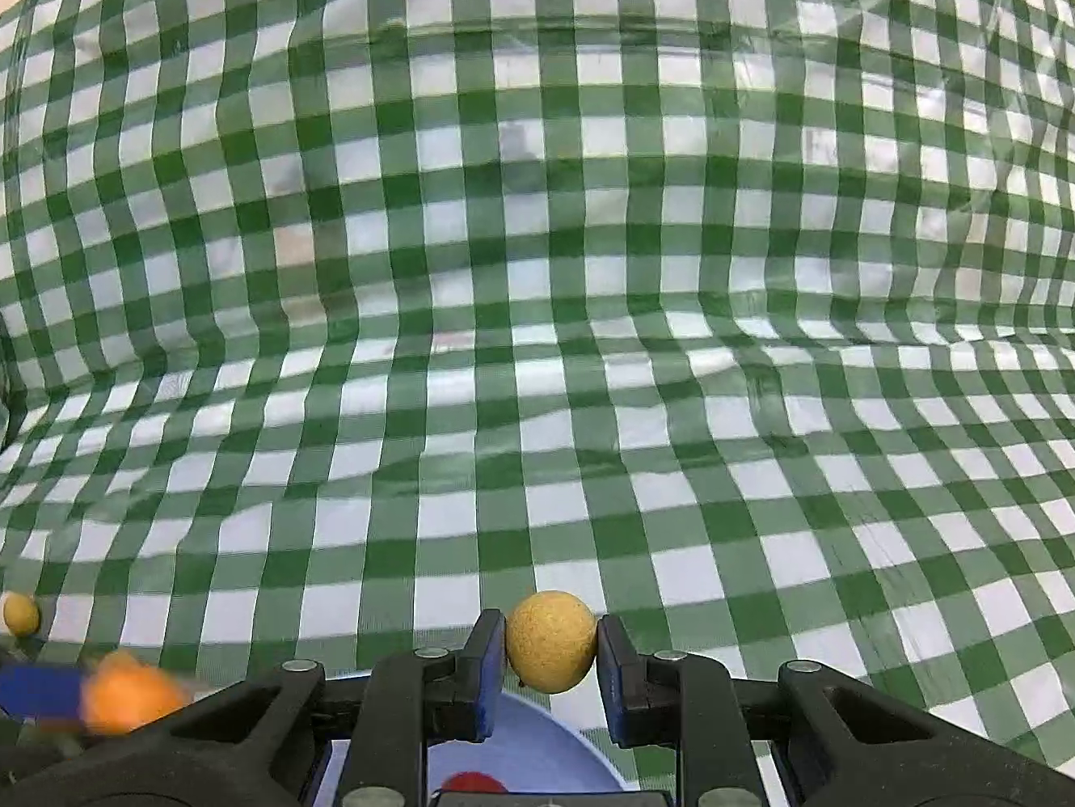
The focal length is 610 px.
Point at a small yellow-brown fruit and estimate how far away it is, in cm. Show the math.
Position in the image: (551, 644)
Edges: (551, 590), (551, 694)
Size in pixels = 694 - 590 = 104 px
Physical size ≈ 2.4 cm
Depth = focal length × physical size / size in pixels = 610 × 2.4 / 104 = 14.1 cm
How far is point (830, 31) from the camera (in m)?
0.348
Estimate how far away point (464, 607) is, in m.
0.290
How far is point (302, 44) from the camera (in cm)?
32.1
